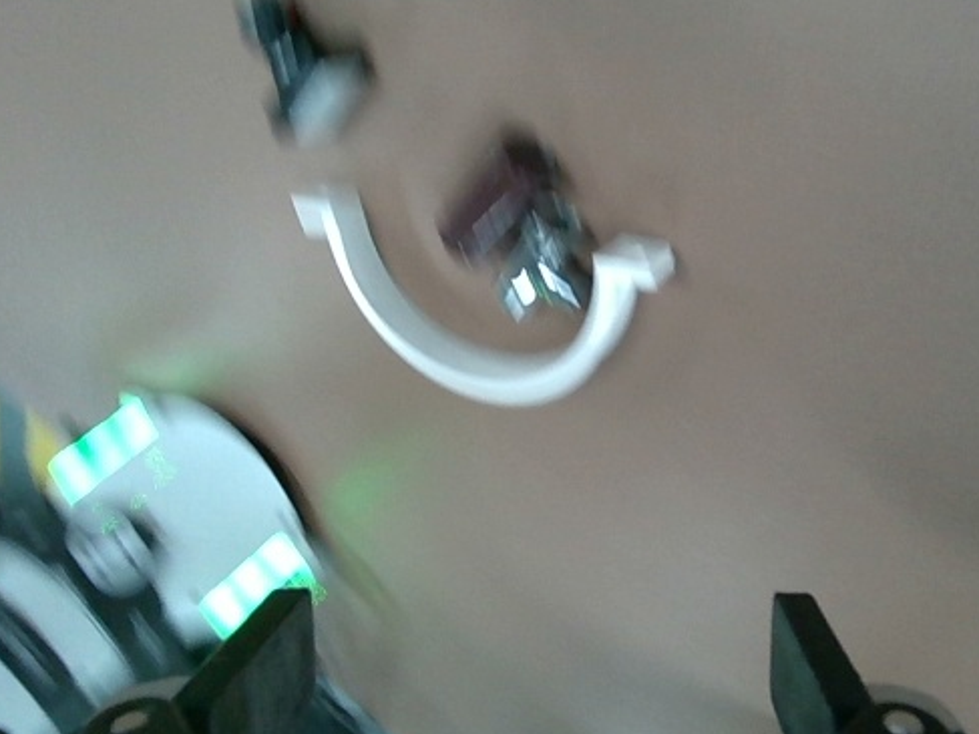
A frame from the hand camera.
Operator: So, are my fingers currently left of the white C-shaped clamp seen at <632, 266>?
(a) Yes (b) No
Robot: (a) Yes
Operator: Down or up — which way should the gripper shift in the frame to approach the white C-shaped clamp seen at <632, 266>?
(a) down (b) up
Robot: (b) up
